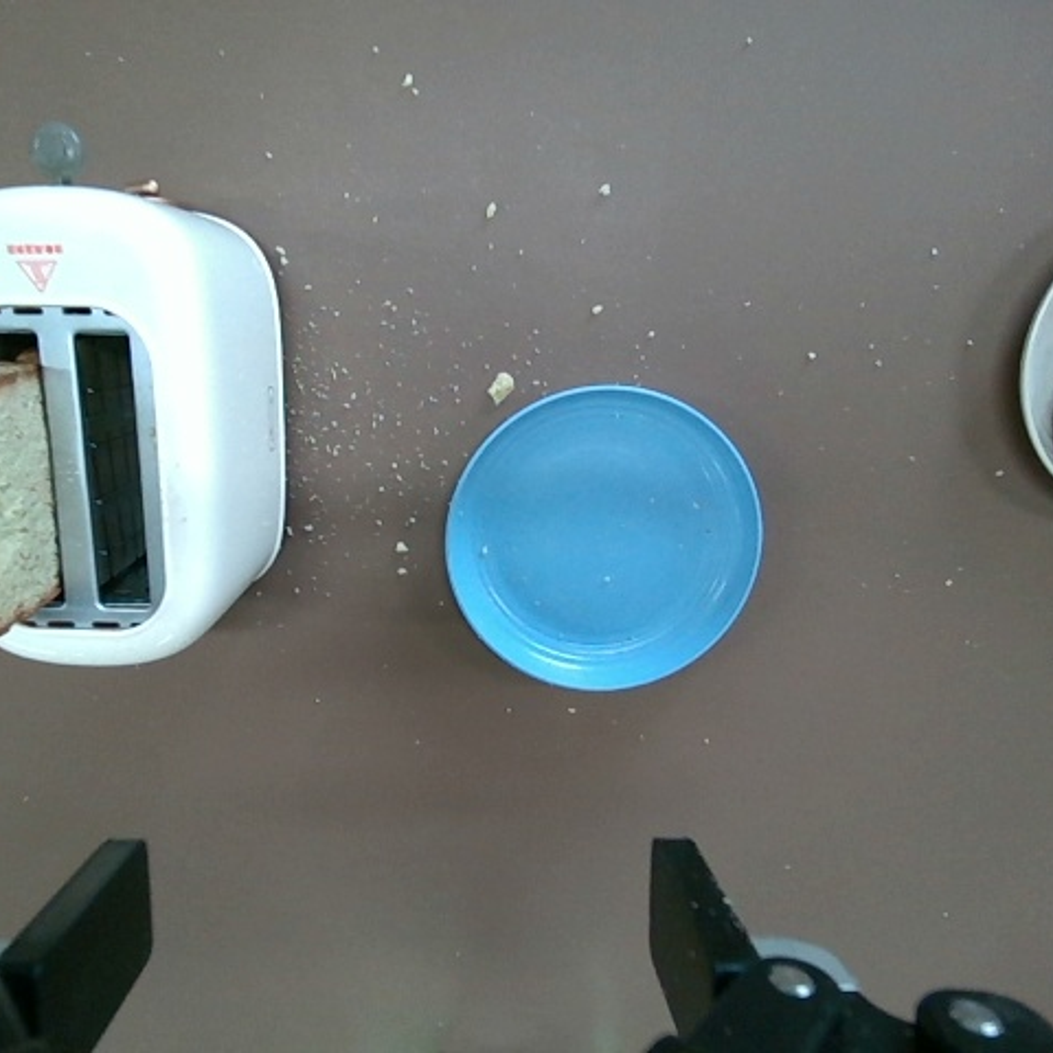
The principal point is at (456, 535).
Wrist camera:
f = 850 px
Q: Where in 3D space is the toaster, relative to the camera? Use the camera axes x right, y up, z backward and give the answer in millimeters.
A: (-135, 102, -368)
